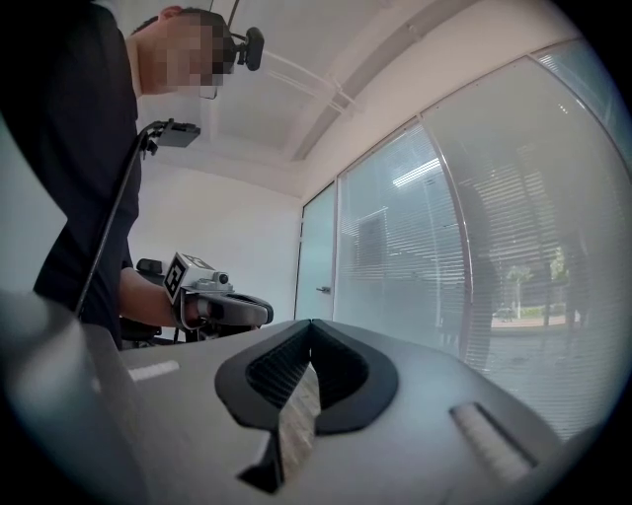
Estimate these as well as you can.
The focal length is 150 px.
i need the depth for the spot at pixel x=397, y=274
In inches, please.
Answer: Somewhere near 34.6 in.
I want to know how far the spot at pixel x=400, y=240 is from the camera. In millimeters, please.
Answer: Depth: 900 mm.
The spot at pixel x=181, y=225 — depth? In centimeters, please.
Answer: Maybe 155.6 cm.
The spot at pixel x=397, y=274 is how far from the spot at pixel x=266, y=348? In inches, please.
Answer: Best guess: 39.4 in.
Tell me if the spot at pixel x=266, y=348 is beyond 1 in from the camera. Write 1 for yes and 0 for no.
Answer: 1
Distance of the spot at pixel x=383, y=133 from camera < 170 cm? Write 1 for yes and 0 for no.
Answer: 1
